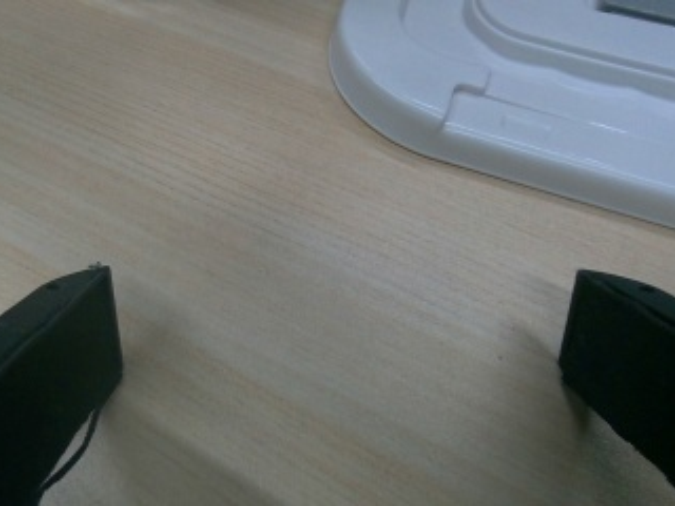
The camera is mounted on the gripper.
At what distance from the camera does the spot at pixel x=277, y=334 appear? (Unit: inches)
3.9 inches

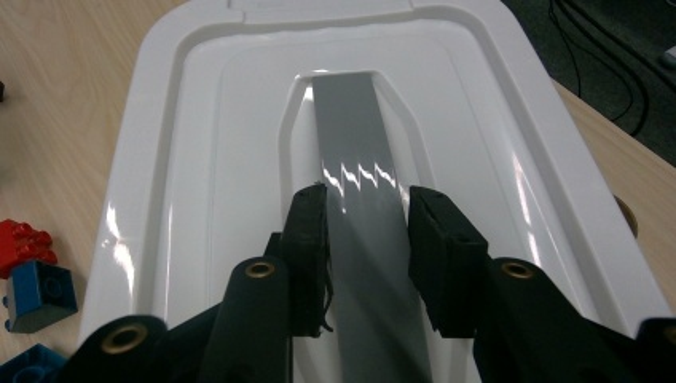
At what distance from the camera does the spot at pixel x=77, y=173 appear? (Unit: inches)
10.7 inches

